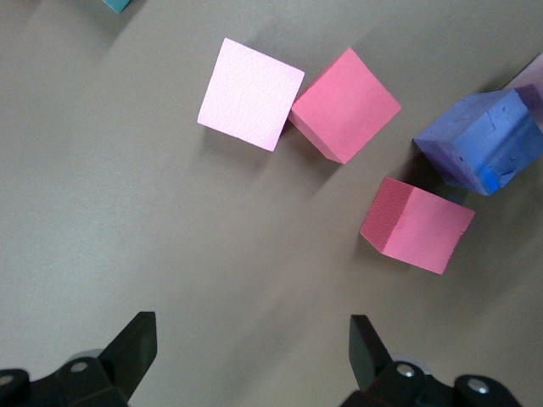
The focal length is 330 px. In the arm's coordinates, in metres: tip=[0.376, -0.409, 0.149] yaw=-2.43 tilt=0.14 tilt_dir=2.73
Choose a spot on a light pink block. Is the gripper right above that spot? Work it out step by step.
Light pink block: at (253, 88)
Where the gripper would land: (252, 236)
Gap right in the image ≈ 0.004 m
Gap up in the image ≈ 0.127 m
Image right, in the arm's axes = (cos(yaw), sin(yaw)) = (cos(-2.43), sin(-2.43)) = (-0.757, -0.653)
Image up, in the arm's axes = (-sin(yaw), cos(yaw)) = (0.653, -0.757)
Move = gap right × image right + gap up × image up = 0.004 × (-0.757, -0.653) + 0.127 × (0.653, -0.757) = (0.080, -0.099) m
Goal = tip + move = (0.376, -0.409) + (0.080, -0.099) = (0.456, -0.508) m
Distance to move = √(0.080² + (-0.099)²) = 0.127 m
Lined up (within 0.02 m)? 0.127 ≥ 0.02, so no
